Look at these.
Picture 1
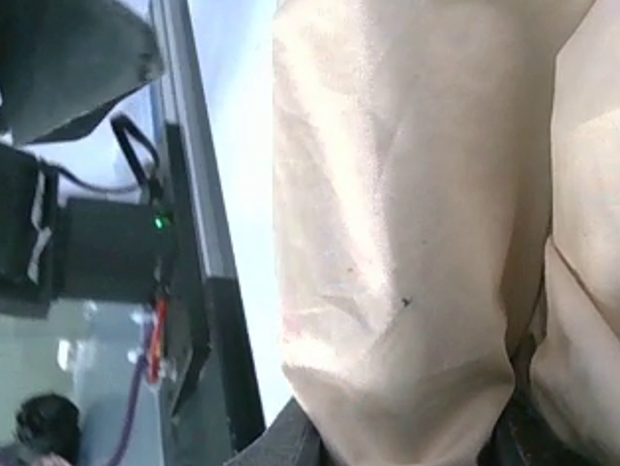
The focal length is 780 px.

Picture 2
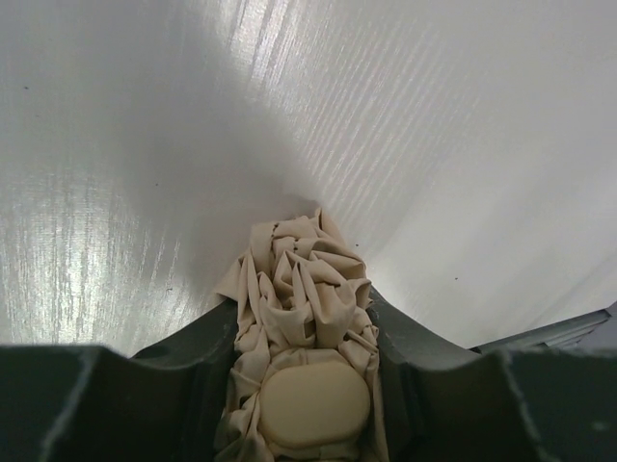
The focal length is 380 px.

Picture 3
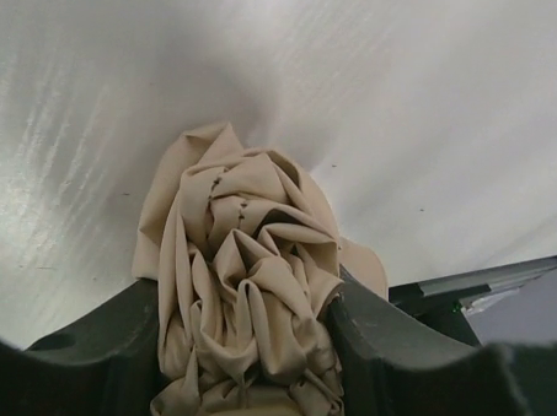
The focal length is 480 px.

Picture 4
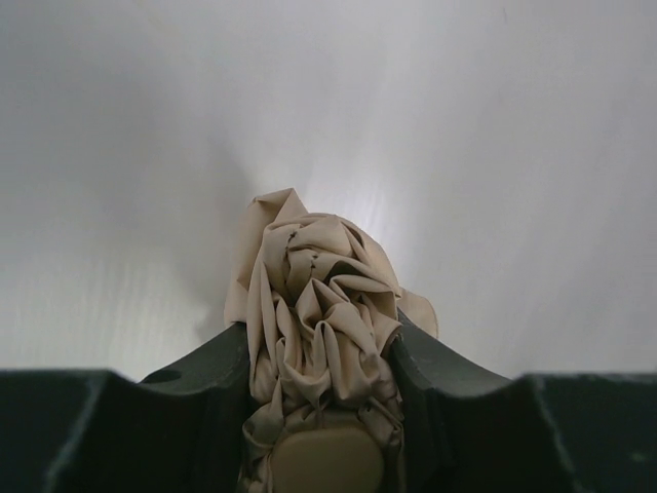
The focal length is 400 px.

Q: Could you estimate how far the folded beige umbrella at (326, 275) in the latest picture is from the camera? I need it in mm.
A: 109 mm
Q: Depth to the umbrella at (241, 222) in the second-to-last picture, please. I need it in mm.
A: 105 mm
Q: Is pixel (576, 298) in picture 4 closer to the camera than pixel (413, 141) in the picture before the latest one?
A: No
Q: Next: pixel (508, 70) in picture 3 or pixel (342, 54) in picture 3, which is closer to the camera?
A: Pixel (342, 54) in picture 3
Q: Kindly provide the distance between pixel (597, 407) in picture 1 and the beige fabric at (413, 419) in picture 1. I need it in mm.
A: 25 mm
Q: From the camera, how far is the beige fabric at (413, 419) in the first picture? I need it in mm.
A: 102 mm
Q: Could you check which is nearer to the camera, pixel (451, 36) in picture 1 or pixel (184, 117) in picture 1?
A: Pixel (451, 36) in picture 1
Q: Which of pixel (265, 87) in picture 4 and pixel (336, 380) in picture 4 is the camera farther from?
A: Pixel (265, 87) in picture 4
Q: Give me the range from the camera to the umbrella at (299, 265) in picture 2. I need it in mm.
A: 106 mm
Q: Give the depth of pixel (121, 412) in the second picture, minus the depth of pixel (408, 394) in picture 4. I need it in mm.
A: -31 mm
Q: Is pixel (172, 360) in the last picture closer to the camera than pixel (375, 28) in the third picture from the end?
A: No
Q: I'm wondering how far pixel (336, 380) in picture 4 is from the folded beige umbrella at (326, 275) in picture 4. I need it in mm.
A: 30 mm
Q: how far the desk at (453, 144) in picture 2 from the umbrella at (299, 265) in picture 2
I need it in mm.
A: 84 mm
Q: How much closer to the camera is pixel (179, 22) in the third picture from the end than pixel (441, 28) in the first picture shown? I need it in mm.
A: 31 mm
